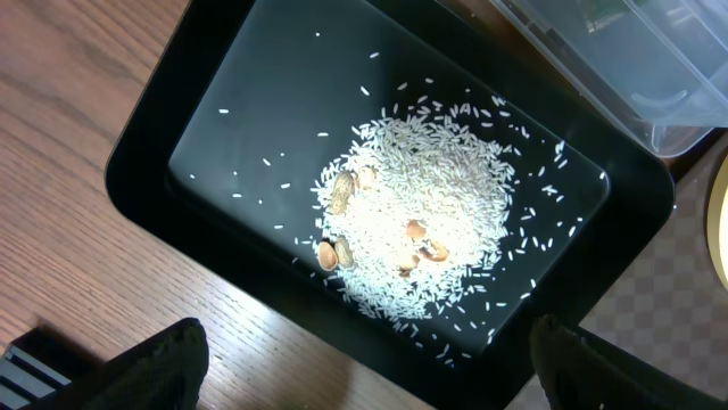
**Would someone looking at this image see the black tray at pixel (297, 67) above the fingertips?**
Yep

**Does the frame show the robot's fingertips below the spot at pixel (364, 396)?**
Nope

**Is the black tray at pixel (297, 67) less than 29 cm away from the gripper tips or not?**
Yep

